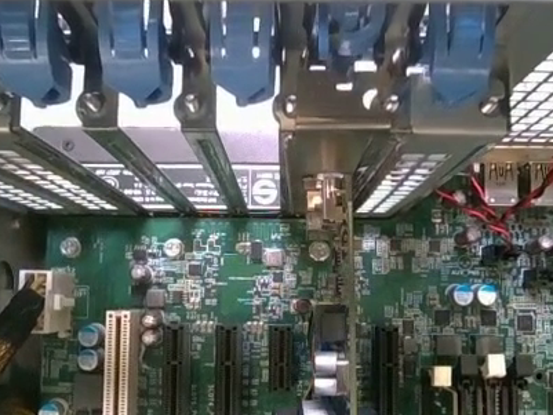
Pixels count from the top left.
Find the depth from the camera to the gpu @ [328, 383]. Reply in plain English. Looking through the camera, the gpu @ [328, 383] is about 151 millimeters away.
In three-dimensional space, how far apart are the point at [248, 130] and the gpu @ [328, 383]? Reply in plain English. The direct distance between the point at [248, 130] and the gpu @ [328, 383] works out to 78 millimeters.
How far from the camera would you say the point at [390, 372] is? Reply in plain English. The point at [390, 372] sits 201 millimeters from the camera.
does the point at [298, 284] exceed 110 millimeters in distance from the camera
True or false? true
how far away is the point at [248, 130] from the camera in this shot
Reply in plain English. The range from the camera to the point at [248, 130] is 116 millimeters.
